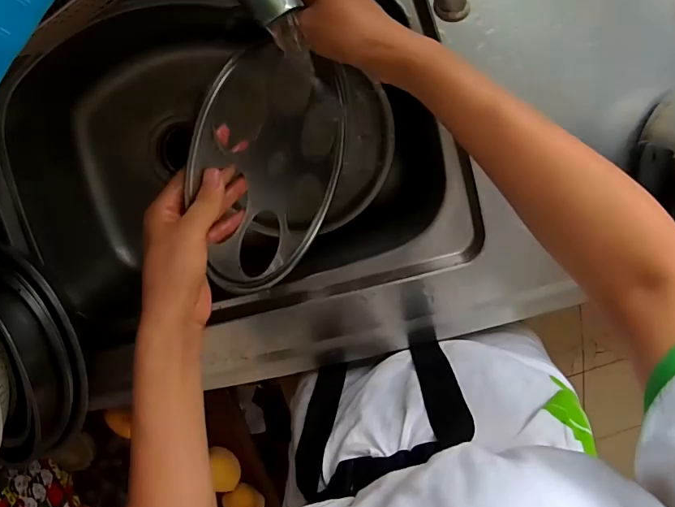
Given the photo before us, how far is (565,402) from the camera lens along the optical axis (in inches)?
15.10

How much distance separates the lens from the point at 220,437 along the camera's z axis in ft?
2.354

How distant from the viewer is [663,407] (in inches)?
7.42

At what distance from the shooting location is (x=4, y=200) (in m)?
0.518

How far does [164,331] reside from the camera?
332 mm

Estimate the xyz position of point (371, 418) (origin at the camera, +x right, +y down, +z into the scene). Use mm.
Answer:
(29, 132, 384)

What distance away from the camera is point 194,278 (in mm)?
344

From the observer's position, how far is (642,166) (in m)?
0.361

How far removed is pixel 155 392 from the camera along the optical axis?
0.325 metres

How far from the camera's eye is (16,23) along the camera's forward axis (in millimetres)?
100
